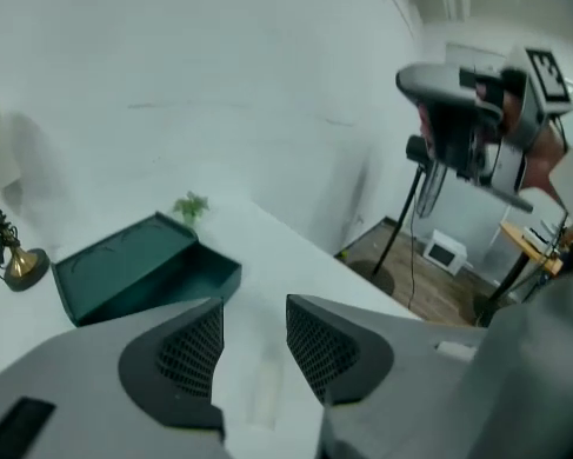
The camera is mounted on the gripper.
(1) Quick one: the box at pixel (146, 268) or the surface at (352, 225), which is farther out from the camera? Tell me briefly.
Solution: The surface at (352, 225) is more distant.
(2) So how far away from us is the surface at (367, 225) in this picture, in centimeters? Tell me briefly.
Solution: I'd estimate 178.3 centimeters.
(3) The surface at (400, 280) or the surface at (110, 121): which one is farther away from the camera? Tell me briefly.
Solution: The surface at (400, 280) is the more distant one.
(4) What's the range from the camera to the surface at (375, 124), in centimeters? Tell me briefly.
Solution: Depth: 102.3 centimeters.
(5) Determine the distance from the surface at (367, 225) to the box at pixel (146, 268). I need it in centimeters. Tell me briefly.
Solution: Roughly 187.5 centimeters.
